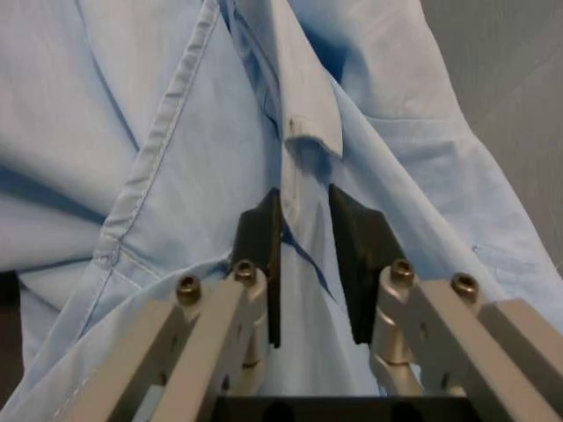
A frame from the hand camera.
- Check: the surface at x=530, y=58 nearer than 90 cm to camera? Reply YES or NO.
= YES
